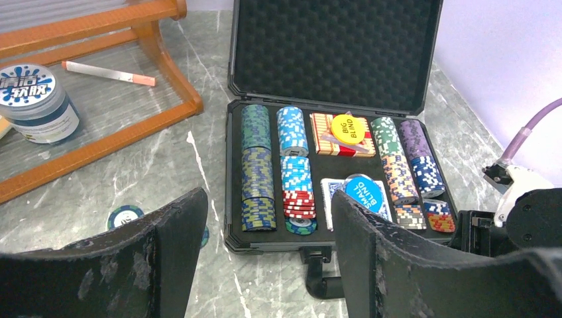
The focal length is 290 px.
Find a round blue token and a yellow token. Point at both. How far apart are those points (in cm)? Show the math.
Round blue token: pixel (362, 188), depth: about 36.2 cm
Yellow token: pixel (348, 129), depth: about 40.3 cm
Difference across the image: about 8.0 cm
Depth difference = 40.3 - 36.2 = 4.1 cm
Distance = sqrt(difference across the image^2 + depth difference^2) = sqrt(8.0^2 + 4.1^2) = 9.0 cm
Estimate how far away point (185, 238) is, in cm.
11.5
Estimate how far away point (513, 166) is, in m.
0.307
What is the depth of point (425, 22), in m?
0.470
